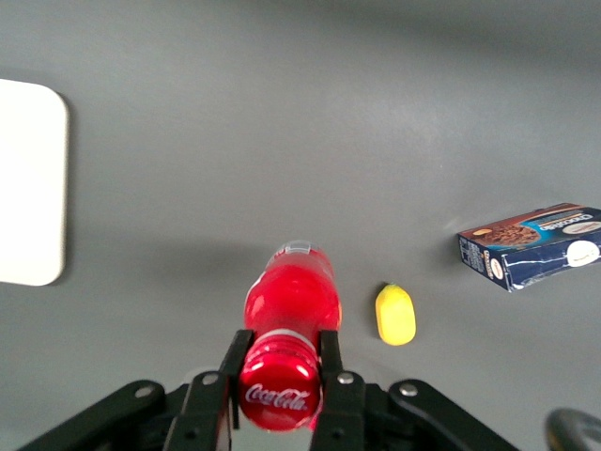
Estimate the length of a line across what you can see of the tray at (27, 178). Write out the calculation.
Real span ≈ 27.4 cm
Edge pixels: (35, 84), (35, 286)
Span in the image = 286 - 84 = 202 px
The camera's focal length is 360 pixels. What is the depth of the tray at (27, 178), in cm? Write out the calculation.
Depth = focal length · real span / span in the image = 360 · 27.4 / 202 = 48.8 cm
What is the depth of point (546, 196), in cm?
48.6
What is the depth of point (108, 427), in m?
0.091
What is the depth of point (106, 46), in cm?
45.5
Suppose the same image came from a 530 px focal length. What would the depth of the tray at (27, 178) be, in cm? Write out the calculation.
Depth = focal length · real span / span in the image = 530 · 27.4 / 202 = 71.9 cm
